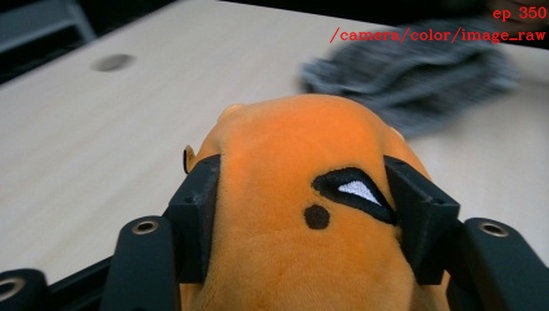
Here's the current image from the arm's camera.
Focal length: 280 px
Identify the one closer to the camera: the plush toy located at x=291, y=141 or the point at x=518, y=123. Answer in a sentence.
Of the point at x=518, y=123 and the plush toy located at x=291, y=141, the one nearer the lens is the plush toy located at x=291, y=141.

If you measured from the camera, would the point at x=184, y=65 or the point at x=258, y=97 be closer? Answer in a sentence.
Comparing how far the point at x=184, y=65 and the point at x=258, y=97 are from the camera, the nearer is the point at x=258, y=97.

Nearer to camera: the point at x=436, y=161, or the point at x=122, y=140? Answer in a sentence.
Of the point at x=436, y=161 and the point at x=122, y=140, the shallower in depth is the point at x=436, y=161.

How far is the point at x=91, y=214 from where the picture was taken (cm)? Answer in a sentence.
Seen from the camera, the point at x=91, y=214 lies at a depth of 21.4cm.

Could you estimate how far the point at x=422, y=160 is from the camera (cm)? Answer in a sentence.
The distance from the camera to the point at x=422, y=160 is 23.0cm.

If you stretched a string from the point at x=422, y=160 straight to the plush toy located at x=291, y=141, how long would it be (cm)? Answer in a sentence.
The point at x=422, y=160 and the plush toy located at x=291, y=141 sit about 18.5cm from each other.

